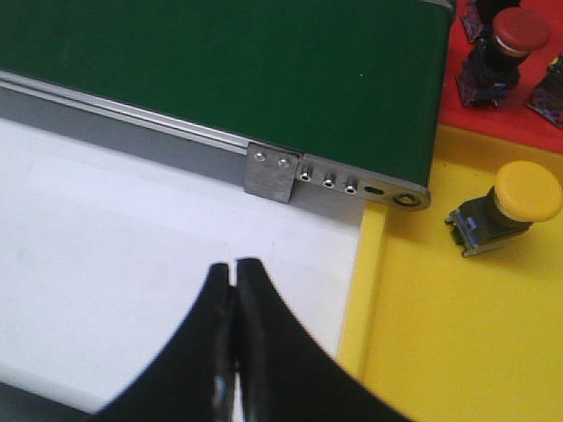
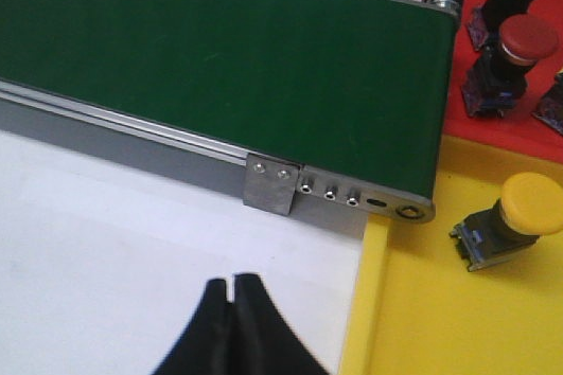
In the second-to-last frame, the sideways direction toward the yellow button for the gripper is right.
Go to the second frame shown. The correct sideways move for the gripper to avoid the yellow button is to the left.
